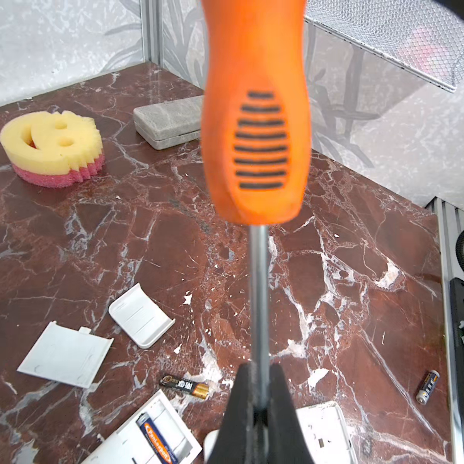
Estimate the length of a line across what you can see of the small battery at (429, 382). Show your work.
Real size ≈ 4.2 cm
Opposite edges: (419, 403), (435, 371)
Size in the image = √((435 − 419)² + (403 − 371)²) = 36 px
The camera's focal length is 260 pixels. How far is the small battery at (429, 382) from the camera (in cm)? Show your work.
Distance from the camera = focal length × real size / size in the image = 260 × 4.2 / 36 = 30.3 cm
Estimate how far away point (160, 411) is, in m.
0.208
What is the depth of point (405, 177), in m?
0.570
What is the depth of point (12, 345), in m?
0.222
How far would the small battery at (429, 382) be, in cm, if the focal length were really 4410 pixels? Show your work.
Distance from the camera = focal length × real size / size in the image = 4410 × 4.2 / 36 = 514.5 cm
